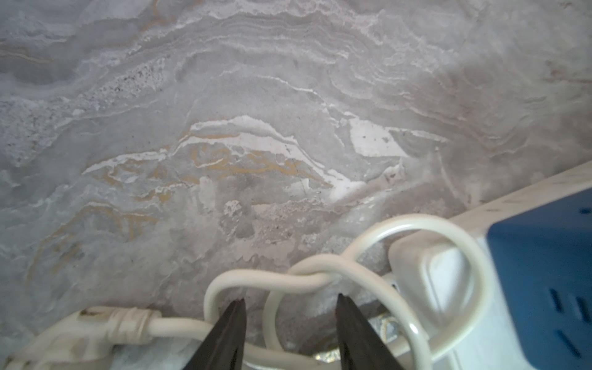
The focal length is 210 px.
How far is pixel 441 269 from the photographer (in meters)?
0.090

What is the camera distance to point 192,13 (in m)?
0.117

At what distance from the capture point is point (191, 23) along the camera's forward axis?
116mm

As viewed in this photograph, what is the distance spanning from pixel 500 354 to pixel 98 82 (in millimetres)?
225

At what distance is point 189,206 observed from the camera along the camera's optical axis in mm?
109

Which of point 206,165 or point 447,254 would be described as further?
point 206,165

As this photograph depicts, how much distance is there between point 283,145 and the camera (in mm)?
116

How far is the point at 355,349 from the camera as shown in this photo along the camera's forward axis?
0.071m

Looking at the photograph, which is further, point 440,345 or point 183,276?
point 183,276

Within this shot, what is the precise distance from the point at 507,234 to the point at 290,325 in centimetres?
10.4

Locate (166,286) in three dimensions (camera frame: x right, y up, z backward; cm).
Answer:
(-6.3, -4.6, -10.5)

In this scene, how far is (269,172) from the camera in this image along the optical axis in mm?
114

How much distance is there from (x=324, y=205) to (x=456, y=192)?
8.0 centimetres

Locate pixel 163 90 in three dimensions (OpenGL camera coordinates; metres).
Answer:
(-0.069, 0.050, -0.112)

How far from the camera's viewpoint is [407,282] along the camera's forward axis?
10.5 centimetres

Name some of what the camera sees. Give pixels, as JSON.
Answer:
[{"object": "white cord", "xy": [319, 275]}]

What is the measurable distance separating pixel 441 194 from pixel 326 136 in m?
0.075

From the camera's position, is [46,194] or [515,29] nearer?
[46,194]
